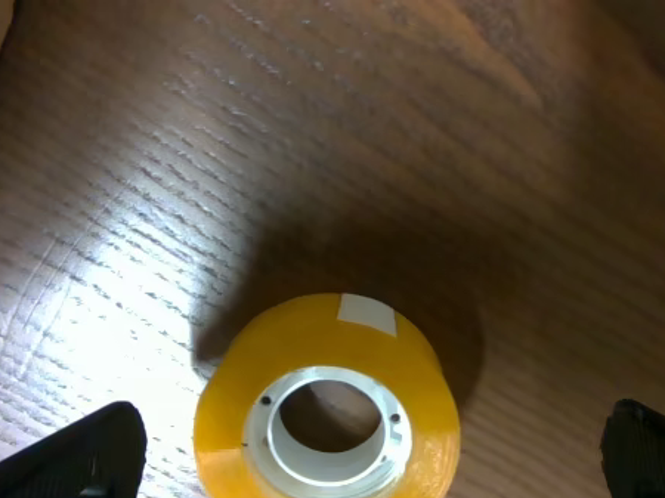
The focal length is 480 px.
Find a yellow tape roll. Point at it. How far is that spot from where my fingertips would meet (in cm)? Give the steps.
Where the fingertips would meet: at (365, 440), depth ≈ 9.5 cm
Yellow tape roll: at (333, 337), depth ≈ 9.5 cm
Ahead = object depth − fingertip depth = 9.5 − 9.5 = 0.0 cm
Right of the fingertips ≈ -0.6 cm
Down from the fingertips ≈ -2.0 cm
Total distance = √(ahead² + right² + down²) = √(0.0² + (-0.6)² + (-2.0)²) = 2.1 cm
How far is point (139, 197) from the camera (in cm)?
10.5
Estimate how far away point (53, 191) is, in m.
0.10
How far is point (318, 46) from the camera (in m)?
0.10
